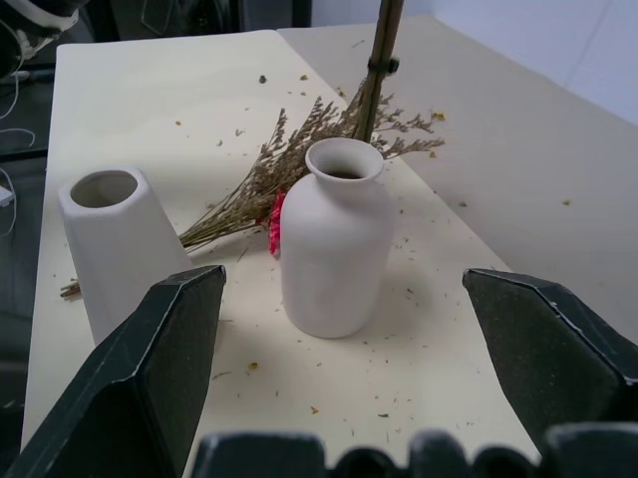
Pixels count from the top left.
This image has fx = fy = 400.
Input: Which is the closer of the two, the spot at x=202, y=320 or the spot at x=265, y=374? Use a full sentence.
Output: Between the spot at x=265, y=374 and the spot at x=202, y=320, the nearer to the camera turns out to be the spot at x=202, y=320.
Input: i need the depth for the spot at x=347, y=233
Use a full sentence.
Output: The image puts the spot at x=347, y=233 at a depth of 8.9 inches.
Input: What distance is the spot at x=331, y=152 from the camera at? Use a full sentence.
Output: Seen from the camera, the spot at x=331, y=152 lies at a depth of 9.6 inches.
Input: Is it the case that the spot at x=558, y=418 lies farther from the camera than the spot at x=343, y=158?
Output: No
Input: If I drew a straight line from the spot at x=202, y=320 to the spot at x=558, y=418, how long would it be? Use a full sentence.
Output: The distance of the spot at x=202, y=320 from the spot at x=558, y=418 is about 2.8 inches.
